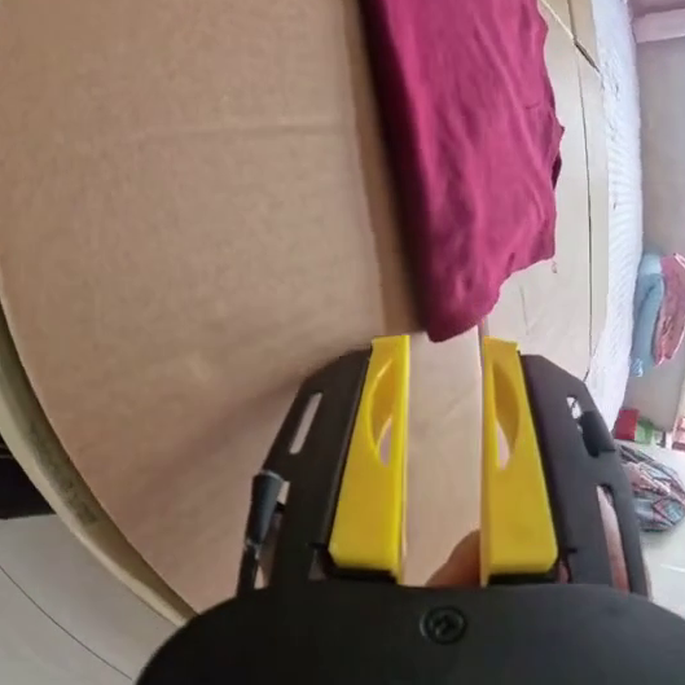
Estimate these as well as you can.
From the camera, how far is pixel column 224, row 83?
Looks like 181 mm.
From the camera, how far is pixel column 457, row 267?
Looks like 292 mm.
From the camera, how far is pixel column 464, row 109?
Looks like 298 mm.
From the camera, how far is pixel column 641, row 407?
Looks like 2938 mm.
